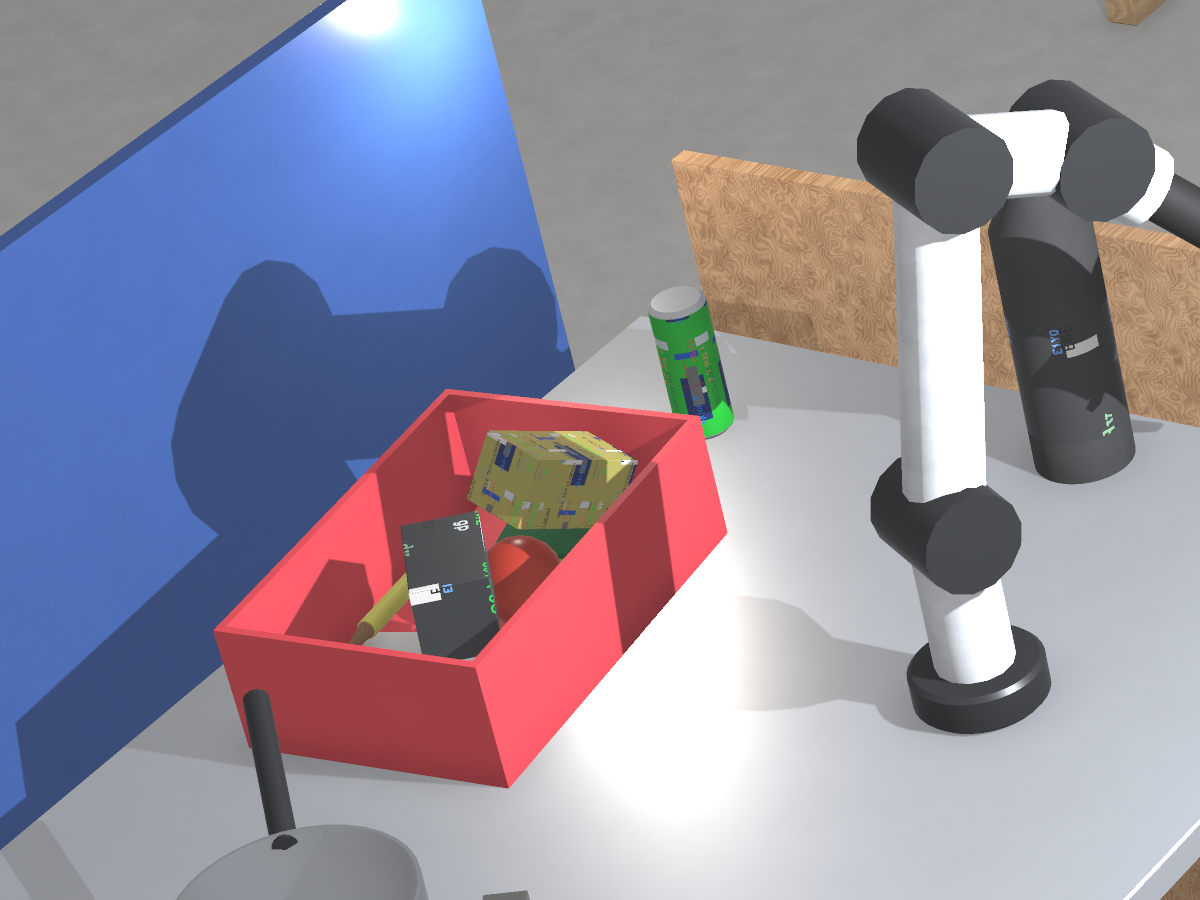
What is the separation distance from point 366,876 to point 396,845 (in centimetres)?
6.1

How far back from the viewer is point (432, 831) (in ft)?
13.040

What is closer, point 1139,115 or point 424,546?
point 424,546

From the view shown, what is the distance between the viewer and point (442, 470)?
433.5 cm

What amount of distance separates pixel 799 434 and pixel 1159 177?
0.623m

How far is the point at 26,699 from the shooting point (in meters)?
4.246

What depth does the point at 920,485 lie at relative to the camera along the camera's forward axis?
384.3 centimetres

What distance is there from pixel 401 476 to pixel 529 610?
31.9 cm

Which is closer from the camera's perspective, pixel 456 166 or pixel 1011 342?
pixel 1011 342

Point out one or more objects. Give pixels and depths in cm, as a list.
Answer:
- marker [382,612]: 413.4 cm
- can [690,358]: 436.2 cm

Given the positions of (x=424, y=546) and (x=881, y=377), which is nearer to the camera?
(x=424, y=546)

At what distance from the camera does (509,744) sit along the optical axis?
13.116 feet

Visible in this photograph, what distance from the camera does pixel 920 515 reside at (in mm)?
3843

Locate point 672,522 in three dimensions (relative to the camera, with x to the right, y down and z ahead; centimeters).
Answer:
(6.2, 6.2, 418.5)

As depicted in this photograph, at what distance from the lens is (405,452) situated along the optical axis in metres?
4.283

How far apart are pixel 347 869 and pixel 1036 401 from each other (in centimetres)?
76.4

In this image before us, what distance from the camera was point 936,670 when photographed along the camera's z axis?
12.954 feet

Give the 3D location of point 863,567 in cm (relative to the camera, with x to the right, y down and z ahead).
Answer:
(22.3, 9.9, 417.2)
